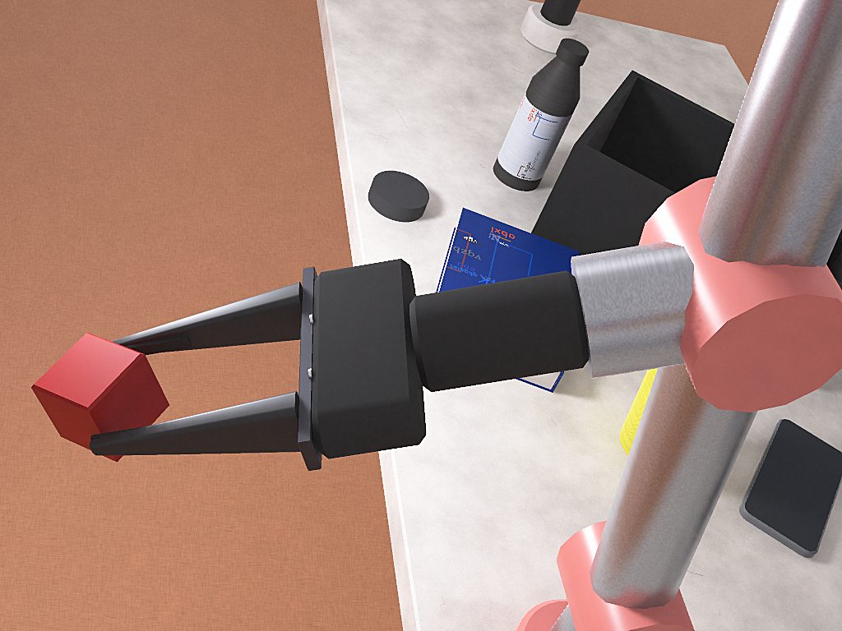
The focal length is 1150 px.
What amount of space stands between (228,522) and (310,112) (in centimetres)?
104.3

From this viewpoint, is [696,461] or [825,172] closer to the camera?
[825,172]

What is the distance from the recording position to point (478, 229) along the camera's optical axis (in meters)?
1.100

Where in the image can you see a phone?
(793, 488)

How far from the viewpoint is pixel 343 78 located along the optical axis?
1.272 metres

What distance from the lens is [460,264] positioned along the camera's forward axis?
1.052 m

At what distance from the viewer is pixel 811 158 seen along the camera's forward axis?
1.412ft

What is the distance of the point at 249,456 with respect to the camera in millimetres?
1652

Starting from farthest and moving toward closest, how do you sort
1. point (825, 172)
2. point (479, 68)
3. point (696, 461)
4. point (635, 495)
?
point (479, 68), point (635, 495), point (696, 461), point (825, 172)

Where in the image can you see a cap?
(398, 196)

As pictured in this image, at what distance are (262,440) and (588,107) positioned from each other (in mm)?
1002

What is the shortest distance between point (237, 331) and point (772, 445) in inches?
25.62

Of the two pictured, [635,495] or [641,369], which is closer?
[641,369]

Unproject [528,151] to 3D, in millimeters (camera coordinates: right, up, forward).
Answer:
(111, 170, 1187)

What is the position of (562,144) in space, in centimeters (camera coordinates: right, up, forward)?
(16.2, 19.7, 131.7)

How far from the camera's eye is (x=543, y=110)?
1.155m

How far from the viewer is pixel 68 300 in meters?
1.761

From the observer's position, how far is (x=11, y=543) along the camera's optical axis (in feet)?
4.714

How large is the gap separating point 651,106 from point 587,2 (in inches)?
79.42
